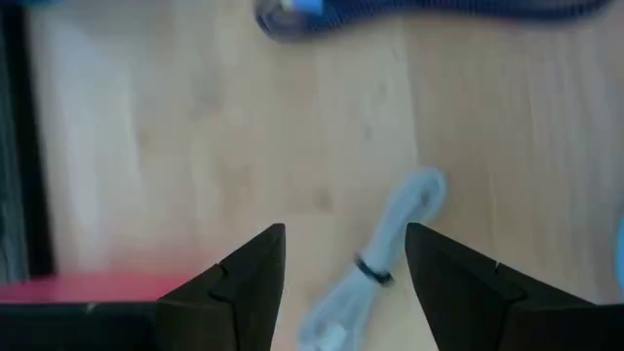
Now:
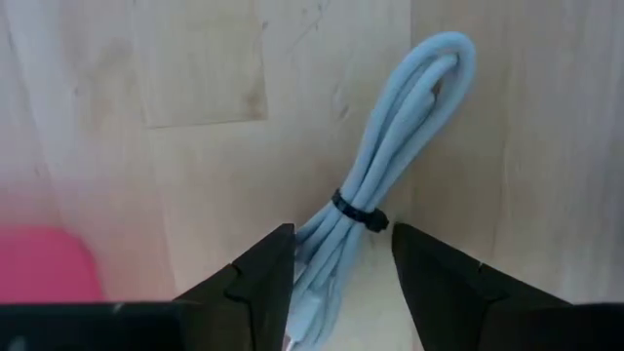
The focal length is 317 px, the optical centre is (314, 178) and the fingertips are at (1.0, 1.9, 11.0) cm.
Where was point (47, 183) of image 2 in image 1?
[196, 245]
